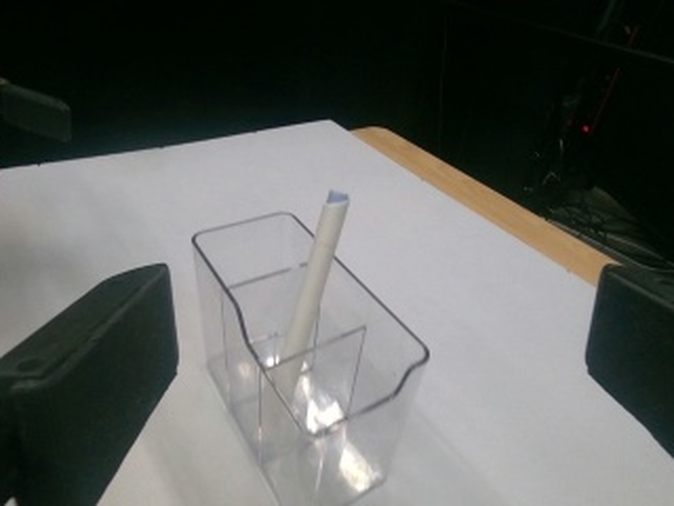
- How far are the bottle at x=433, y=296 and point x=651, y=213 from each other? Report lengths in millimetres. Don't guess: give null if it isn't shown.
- null
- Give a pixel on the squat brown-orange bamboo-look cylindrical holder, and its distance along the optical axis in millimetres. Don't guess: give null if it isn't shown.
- null
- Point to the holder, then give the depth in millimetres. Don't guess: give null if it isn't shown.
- x=308, y=357, 243 mm
